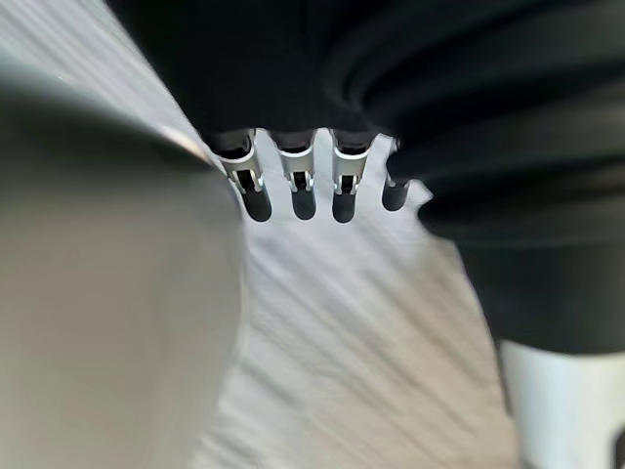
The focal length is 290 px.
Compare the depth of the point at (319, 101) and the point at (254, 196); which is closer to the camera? The point at (319, 101).
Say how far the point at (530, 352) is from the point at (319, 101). 8.1 centimeters.
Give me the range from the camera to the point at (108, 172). 12.0 centimeters.
